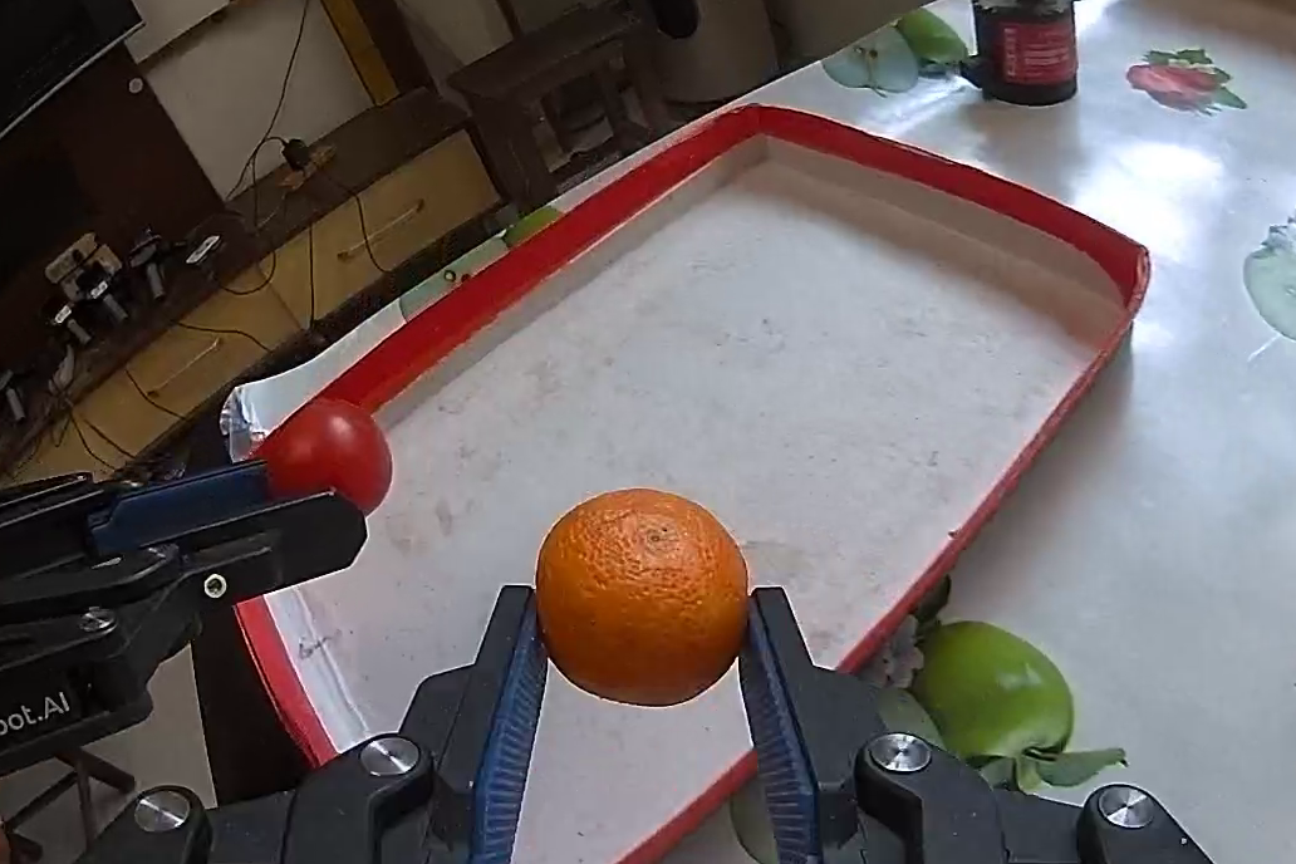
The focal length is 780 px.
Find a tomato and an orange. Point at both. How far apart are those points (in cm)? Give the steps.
Tomato: at (327, 443), depth ≈ 17.3 cm
Orange: at (641, 585), depth ≈ 11.1 cm
Offset across the image ≈ 7.6 cm
Depth offset = 17.3 - 11.1 = 6.2 cm
Distance = √(offset across the image² + depth offset²) = √(7.6² + 6.2²) = 9.8 cm
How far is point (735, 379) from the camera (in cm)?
27.0
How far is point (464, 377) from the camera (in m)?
0.309
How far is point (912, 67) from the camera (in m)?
0.387
